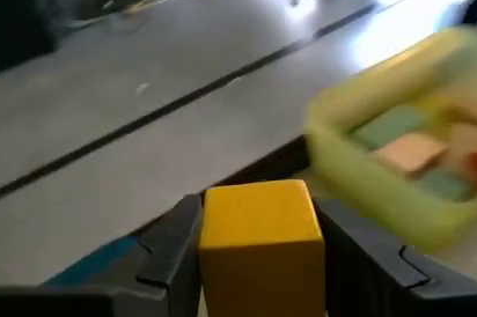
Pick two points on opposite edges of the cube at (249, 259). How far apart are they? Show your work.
Real span ≈ 2.8 cm
Edge pixels: (199, 262), (323, 256)
Span in pixels = sqrt((323 - 199)^2 + (262 - 256)^2) = 124 px
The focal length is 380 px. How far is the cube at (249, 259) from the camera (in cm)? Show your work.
Distance from the camera = focal length * real span / span in pixels = 380 * 2.8 / 124 = 8.6 cm
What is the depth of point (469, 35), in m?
0.326
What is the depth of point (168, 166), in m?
1.547
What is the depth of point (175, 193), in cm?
143.1
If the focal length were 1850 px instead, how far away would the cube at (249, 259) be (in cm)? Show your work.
Distance from the camera = focal length * real span / span in pixels = 1850 * 2.8 / 124 = 41.8 cm
